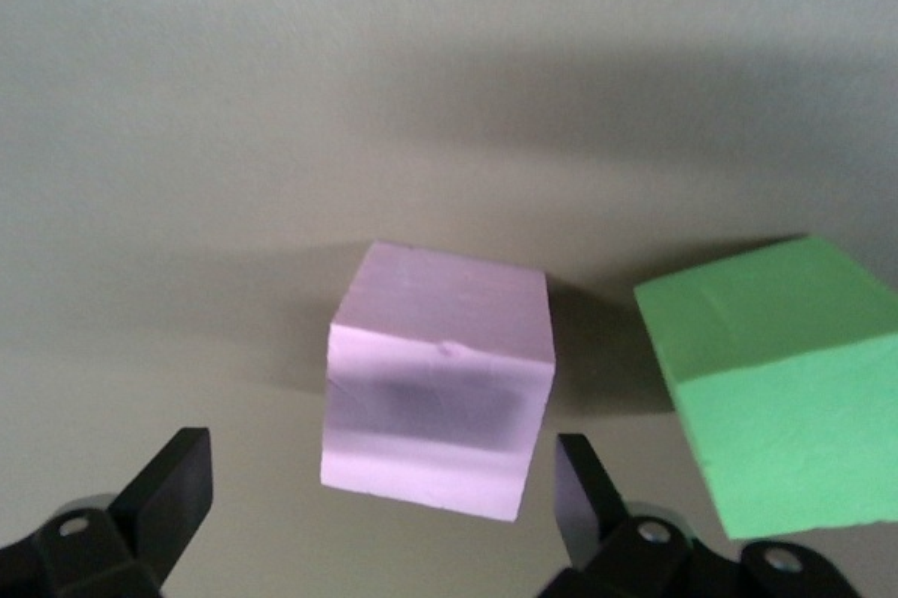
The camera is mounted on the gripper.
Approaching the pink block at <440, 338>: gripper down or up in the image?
up
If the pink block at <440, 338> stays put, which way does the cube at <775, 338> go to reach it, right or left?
left
